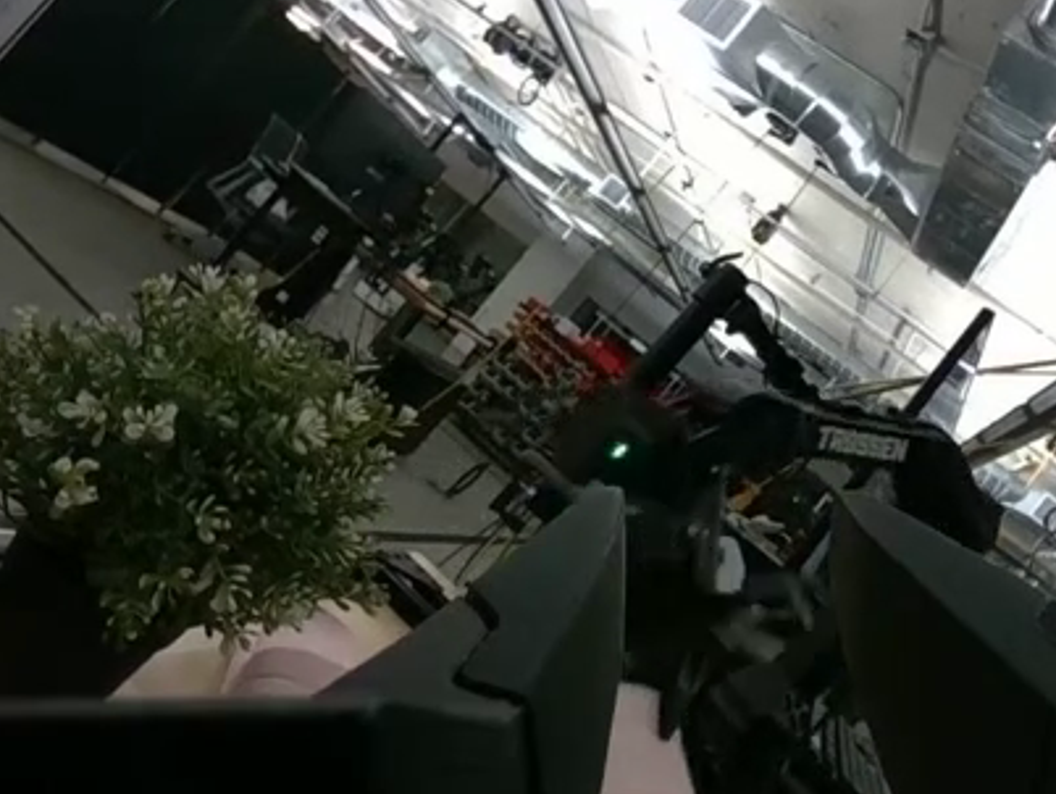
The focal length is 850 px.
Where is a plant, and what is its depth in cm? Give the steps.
Location: (169, 429)
Endpoints: (76, 323), (321, 598)
Span in pixels = √((321 - 76)² + (598 - 323)²) = 368 px
True span ≈ 15.8 cm
Depth = focal length · true span / span in pixels = 850 · 15.8 / 368 = 36.5 cm
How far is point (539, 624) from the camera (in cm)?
6.9
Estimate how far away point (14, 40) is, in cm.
365.2
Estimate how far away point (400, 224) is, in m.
4.495
